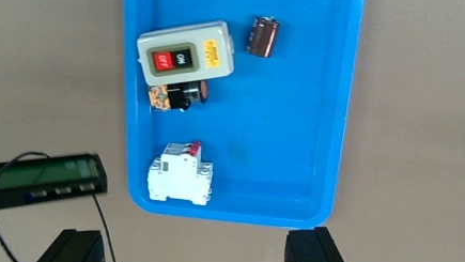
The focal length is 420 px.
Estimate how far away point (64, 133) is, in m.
0.565
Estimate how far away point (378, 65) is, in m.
0.488
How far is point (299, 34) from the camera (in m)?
0.485
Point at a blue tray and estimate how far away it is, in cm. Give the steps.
Pixel: (268, 126)
Edges: (126, 82), (349, 96)
Apparent span = sqrt((349 - 126)**2 + (96 - 82)**2) = 223 px
Physical span ~ 26.2 cm
Distance = focal length * physical span / apparent span = 420 * 26.2 / 223 = 49.3 cm
